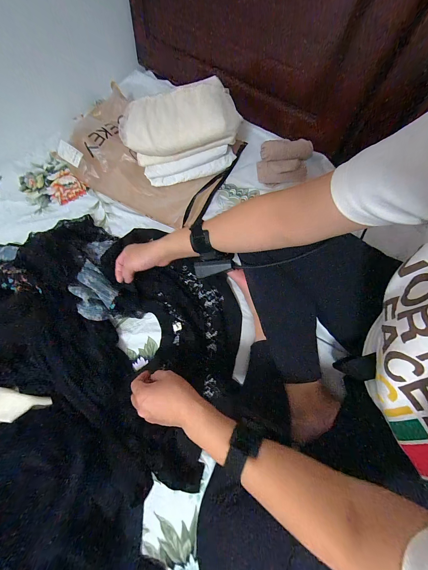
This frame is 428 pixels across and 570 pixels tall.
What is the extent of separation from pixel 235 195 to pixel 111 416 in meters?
0.56

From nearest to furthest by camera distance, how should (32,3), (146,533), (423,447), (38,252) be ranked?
1. (423,447)
2. (146,533)
3. (38,252)
4. (32,3)

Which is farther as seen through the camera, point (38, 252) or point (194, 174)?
point (194, 174)

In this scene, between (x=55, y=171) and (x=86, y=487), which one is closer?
(x=86, y=487)

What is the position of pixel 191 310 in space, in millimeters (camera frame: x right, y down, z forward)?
(-49, 57, 494)

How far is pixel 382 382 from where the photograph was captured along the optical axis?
0.26 metres

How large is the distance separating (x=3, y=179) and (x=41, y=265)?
381mm

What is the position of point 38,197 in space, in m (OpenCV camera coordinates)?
(-0.482, -0.241, 0.613)

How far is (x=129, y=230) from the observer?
0.57 m

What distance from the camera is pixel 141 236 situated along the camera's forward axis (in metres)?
0.56

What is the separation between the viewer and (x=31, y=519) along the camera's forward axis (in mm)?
323

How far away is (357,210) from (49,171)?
80.6 centimetres

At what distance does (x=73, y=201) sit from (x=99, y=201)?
7.4 cm

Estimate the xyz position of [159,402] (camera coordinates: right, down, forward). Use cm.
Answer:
(-7.8, 16.9, 31.9)

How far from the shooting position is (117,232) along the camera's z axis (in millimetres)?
576

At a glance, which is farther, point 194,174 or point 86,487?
point 194,174

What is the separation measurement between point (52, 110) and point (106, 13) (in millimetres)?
293

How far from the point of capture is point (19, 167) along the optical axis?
64.8 cm

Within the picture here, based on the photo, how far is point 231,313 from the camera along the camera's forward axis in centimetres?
49.1

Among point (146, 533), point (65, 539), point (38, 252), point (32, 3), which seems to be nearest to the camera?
point (65, 539)

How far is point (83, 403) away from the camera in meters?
0.41

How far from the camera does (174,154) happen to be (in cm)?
53.9

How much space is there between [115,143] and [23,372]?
58.3cm
